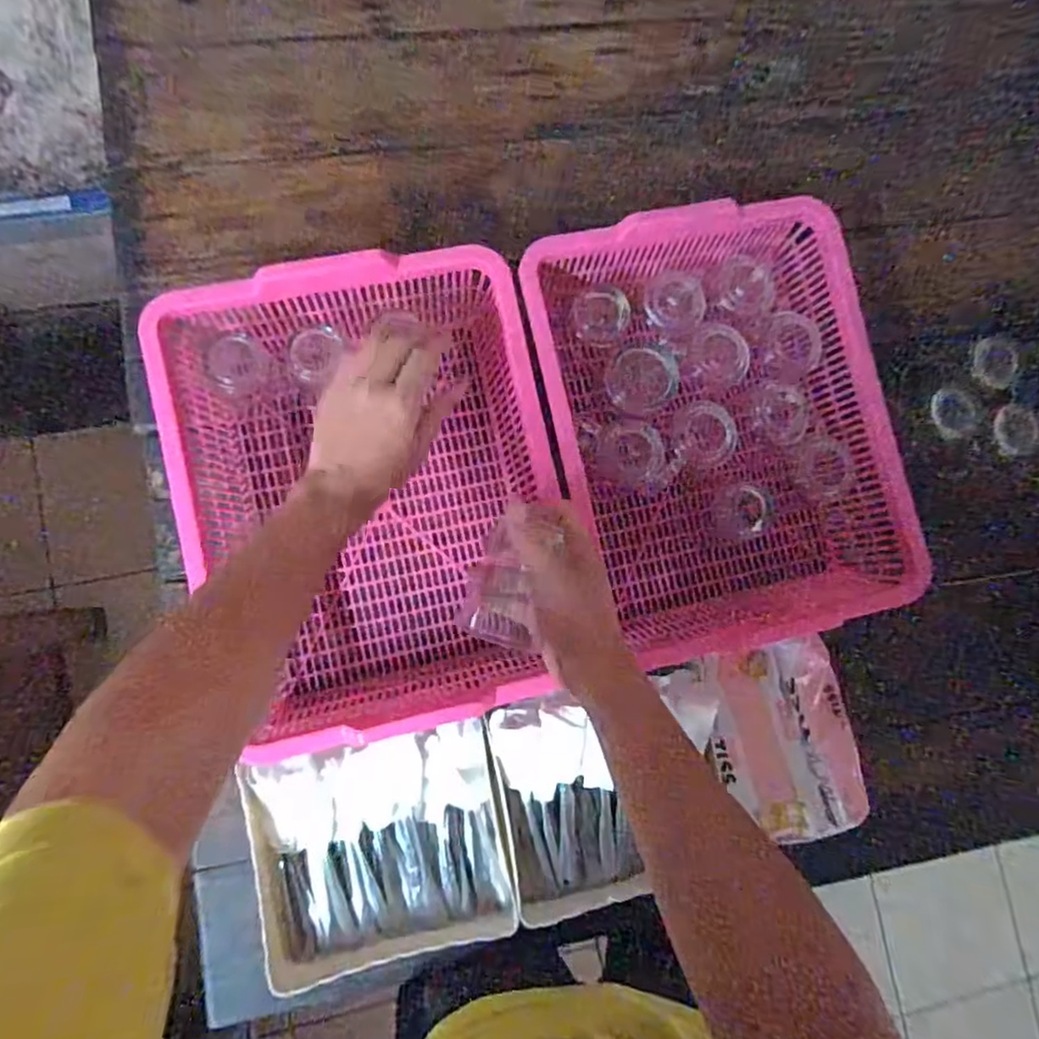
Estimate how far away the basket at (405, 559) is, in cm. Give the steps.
Opposite edges: (313, 259), (409, 731)
True span: about 43.3 cm
Span in the image = sqrt((409 - 313)^2 + (731 - 259)^2) = 482 px
Focal length: about 660 px
Depth = focal length * true span / span in the image = 660 * 43.3 / 482 = 59.3 cm
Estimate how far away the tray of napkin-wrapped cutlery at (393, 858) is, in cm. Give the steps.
Opposite edges: (255, 885), (503, 833)
True span: about 22.5 cm
Span in the image = sqrt((503 - 255)^2 + (885 - 833)^2) = 253 px
Depth = focal length * true span / span in the image = 660 * 22.5 / 253 = 58.7 cm
